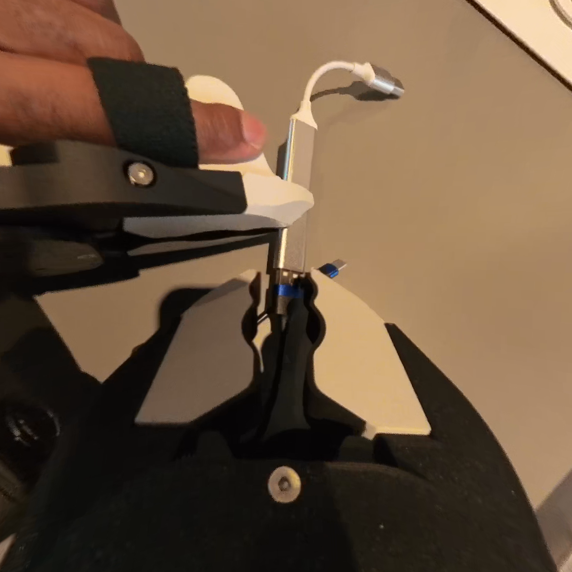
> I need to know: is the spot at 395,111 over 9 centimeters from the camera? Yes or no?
yes
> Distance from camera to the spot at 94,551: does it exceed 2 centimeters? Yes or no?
yes
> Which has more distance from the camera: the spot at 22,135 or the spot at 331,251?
spot at 331,251
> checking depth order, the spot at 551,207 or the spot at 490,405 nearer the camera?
spot at 490,405
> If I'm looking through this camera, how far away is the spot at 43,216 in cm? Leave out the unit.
6.8
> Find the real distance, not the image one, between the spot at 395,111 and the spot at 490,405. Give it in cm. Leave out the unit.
19.6
